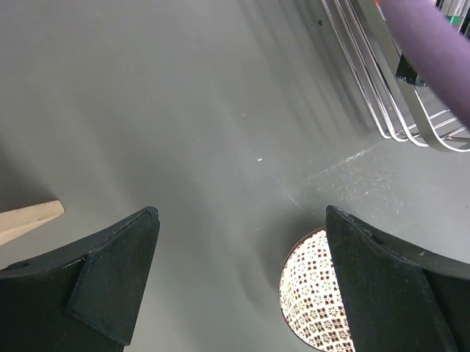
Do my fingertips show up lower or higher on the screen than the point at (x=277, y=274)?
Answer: Higher.
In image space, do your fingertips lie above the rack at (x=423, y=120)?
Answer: No.
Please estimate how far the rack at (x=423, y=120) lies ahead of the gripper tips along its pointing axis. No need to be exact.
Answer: 8 centimetres.
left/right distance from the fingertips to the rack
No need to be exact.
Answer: 13 centimetres right.
